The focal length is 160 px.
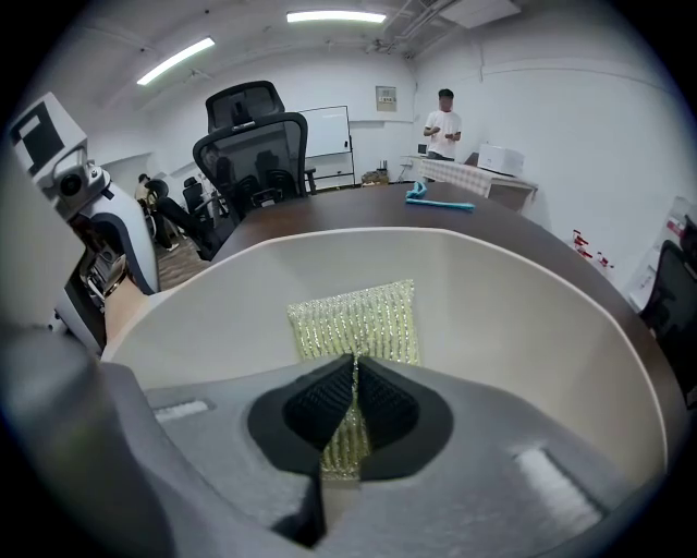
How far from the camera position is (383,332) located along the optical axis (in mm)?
124

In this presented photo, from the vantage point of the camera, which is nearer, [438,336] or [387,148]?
[438,336]

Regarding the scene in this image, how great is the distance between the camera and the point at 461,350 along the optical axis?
0.096 metres

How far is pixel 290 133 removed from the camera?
1.927 ft

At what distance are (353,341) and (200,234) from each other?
5.244 feet

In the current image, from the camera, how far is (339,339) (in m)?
0.124

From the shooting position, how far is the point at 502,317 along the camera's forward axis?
78 mm

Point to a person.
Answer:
(442, 123)

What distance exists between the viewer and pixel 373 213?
1.250 ft

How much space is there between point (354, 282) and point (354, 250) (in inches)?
1.08

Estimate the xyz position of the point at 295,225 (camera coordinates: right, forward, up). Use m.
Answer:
(-0.133, 0.374, 0.117)

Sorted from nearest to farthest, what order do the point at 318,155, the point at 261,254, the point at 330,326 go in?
the point at 261,254 < the point at 330,326 < the point at 318,155

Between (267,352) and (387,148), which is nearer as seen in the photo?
(267,352)

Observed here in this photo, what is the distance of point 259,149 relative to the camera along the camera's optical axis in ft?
1.927

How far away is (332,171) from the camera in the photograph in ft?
10.468

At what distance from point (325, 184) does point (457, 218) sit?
360.5 cm

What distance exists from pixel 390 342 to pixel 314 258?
0.086 metres

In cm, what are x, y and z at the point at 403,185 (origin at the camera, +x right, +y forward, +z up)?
(19.8, 57.6, 33.9)

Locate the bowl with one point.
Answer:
[511,317]
